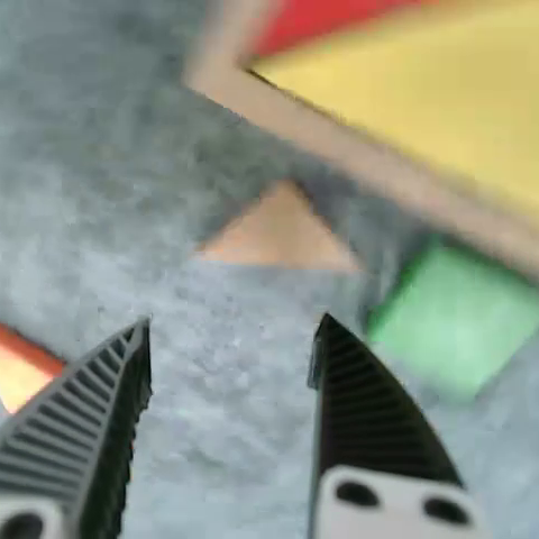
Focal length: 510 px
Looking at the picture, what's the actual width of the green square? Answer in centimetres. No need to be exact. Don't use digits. Four centimetres.
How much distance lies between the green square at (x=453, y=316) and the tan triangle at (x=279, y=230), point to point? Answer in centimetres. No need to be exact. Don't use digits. Five centimetres.
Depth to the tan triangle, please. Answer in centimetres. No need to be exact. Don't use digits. Fifteen centimetres.
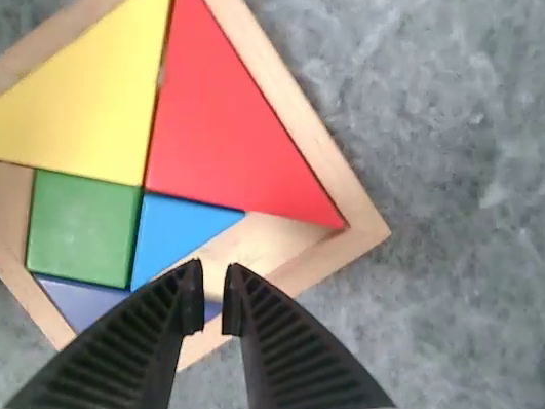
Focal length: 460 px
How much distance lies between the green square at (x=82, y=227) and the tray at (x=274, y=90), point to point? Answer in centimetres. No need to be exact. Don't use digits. Eight centimetres.
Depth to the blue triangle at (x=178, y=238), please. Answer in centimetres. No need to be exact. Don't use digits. Sixteen centimetres.
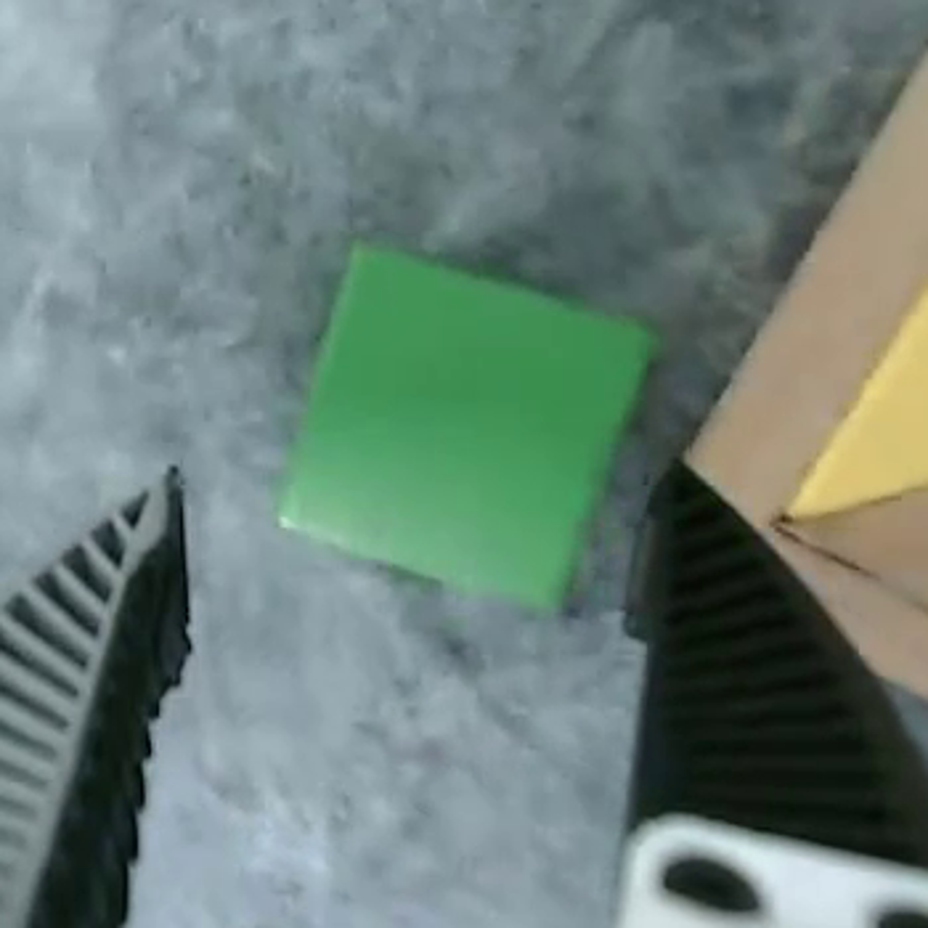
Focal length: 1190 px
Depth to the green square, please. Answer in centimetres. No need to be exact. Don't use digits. Fourteen centimetres.
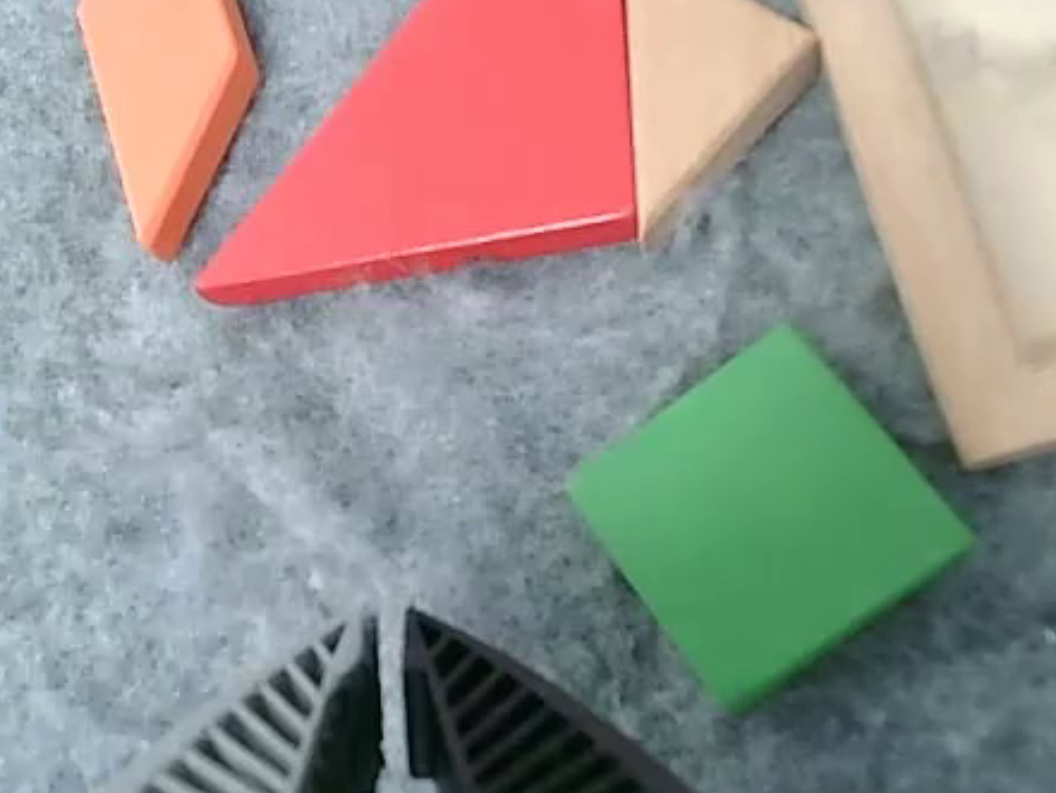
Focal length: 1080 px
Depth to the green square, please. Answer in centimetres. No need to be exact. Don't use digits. Thirteen centimetres.
